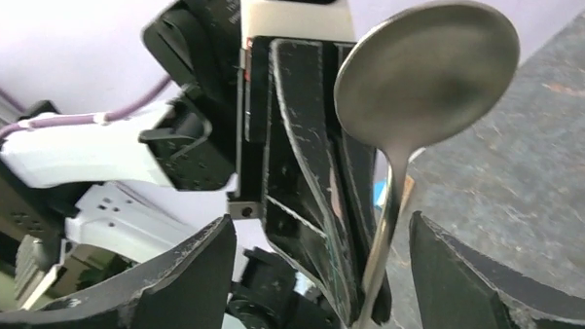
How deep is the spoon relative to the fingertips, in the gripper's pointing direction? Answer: 0.7 centimeters
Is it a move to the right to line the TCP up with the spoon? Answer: yes
